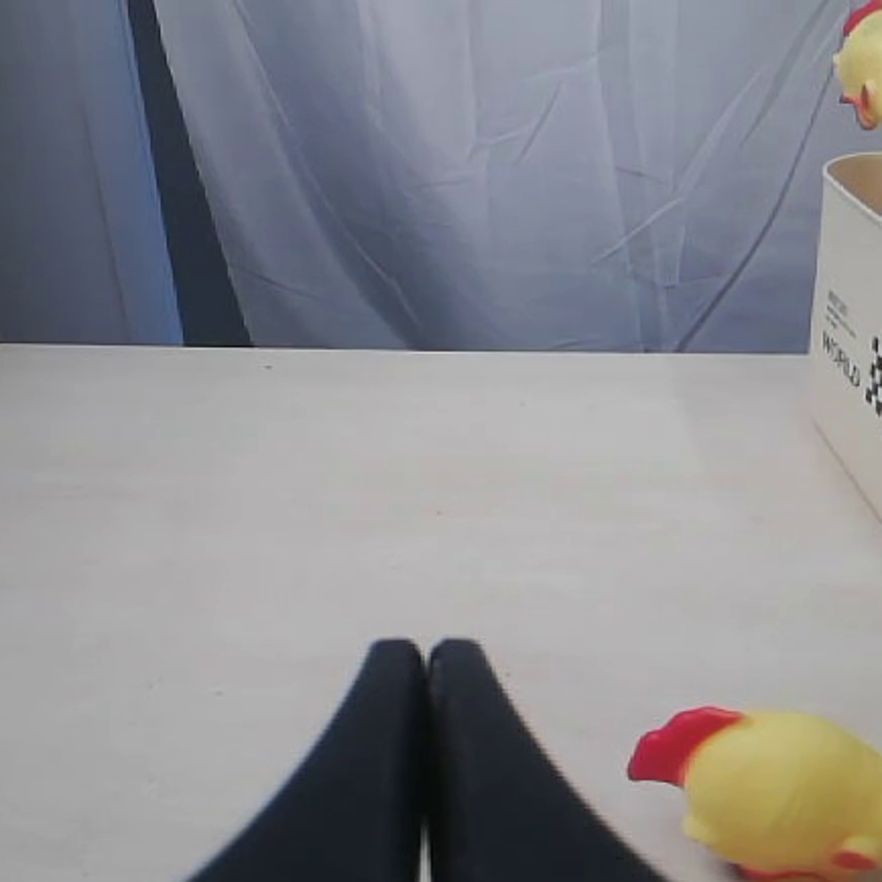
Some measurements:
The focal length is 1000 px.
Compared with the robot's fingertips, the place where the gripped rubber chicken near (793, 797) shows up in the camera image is lower.
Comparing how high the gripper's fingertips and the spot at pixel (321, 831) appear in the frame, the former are higher.
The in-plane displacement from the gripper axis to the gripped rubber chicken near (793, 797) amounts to 10.8 centimetres right and 12.9 centimetres down.
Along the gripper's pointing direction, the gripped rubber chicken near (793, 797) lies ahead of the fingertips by 13.9 centimetres.
